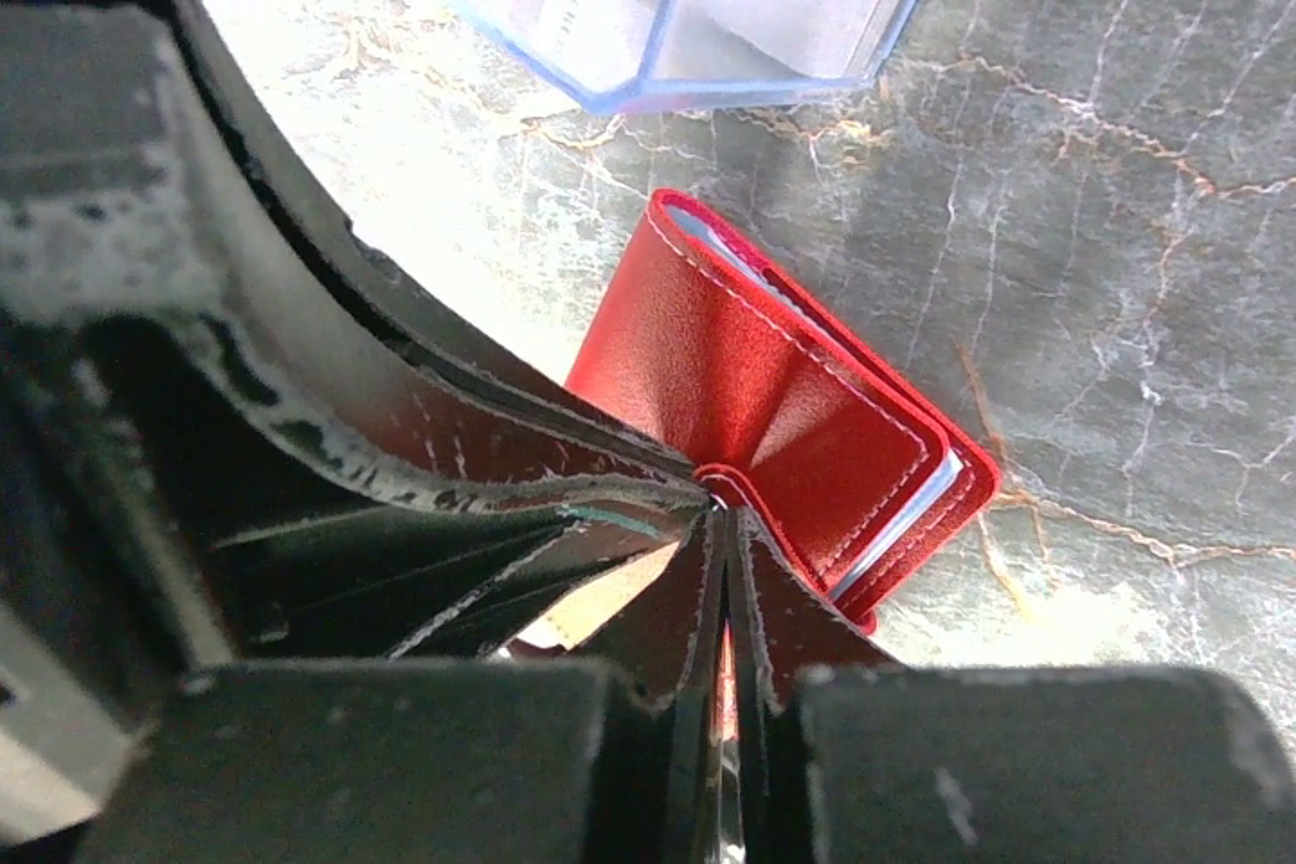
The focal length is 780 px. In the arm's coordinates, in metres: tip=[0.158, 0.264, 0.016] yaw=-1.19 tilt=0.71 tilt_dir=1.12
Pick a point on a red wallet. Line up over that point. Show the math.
Red wallet: at (720, 360)
Spot straight below the gripper: (772, 489)
Offset right in the picture ≈ -0.005 m
Offset up in the picture ≈ 0.030 m
Picture right, in the arm's axes = (cos(yaw), sin(yaw)) = (cos(-1.19), sin(-1.19)) = (0.372, -0.928)
Picture up, in the arm's axes = (-sin(yaw), cos(yaw)) = (0.928, 0.372)
Move = offset right × picture right + offset up × picture up = -0.005 × (0.372, -0.928) + 0.030 × (0.928, 0.372) = (0.026, 0.016) m
Target = tip + move = (0.158, 0.264) + (0.026, 0.016) = (0.184, 0.280) m
Length of the move = √(0.026² + 0.016²) = 0.031 m
Lined up before the move (within 0.02 m)? 0.031 ≥ 0.02, so no
